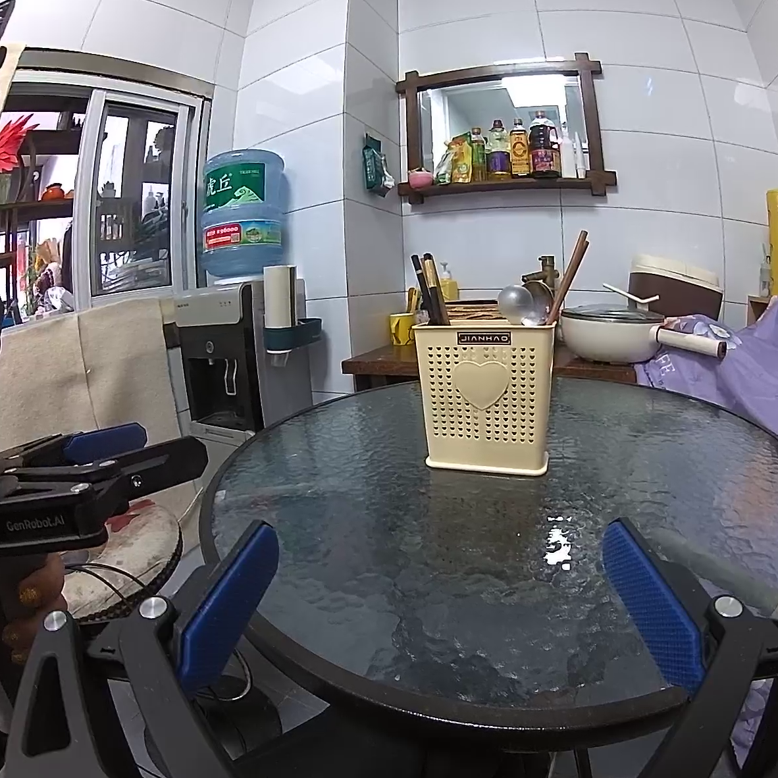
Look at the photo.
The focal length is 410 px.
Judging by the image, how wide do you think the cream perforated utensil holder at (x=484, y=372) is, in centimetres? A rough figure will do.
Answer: 13 centimetres
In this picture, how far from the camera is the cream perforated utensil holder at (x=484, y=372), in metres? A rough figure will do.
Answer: 0.40 metres
